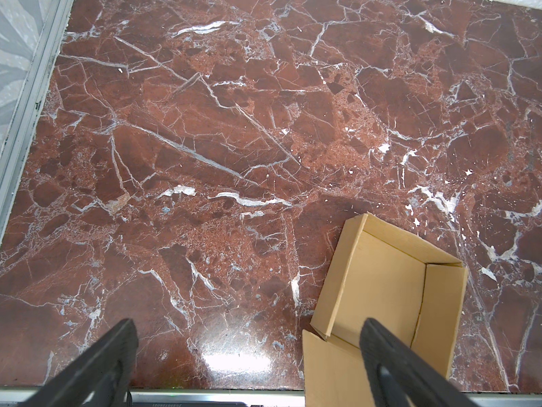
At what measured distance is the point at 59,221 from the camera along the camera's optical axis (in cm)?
28.0

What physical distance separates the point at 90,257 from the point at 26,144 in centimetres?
18.3

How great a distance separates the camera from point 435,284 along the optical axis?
1.166 feet

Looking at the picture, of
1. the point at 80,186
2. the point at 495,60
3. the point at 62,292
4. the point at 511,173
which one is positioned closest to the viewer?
the point at 62,292

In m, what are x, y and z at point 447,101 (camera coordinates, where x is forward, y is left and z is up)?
(0.463, -0.329, 0.179)

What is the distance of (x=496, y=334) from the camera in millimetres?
376

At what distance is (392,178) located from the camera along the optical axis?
40.0 centimetres

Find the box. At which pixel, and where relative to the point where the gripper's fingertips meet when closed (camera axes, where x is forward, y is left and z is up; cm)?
(378, 281), offset (26.2, -16.7, -5.7)

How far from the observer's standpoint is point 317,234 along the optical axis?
0.352 metres

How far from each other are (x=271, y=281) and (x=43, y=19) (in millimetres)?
593

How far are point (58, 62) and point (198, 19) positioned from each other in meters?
0.237

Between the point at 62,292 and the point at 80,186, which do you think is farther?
the point at 80,186

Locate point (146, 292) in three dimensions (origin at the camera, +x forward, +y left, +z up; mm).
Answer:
(285, 163, -110)

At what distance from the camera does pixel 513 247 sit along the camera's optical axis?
0.418m

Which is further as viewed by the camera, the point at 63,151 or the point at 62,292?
the point at 63,151

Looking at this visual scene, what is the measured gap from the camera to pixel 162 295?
11.36 inches

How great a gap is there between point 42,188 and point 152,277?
19.2 cm

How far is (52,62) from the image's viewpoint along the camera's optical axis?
1.064 ft
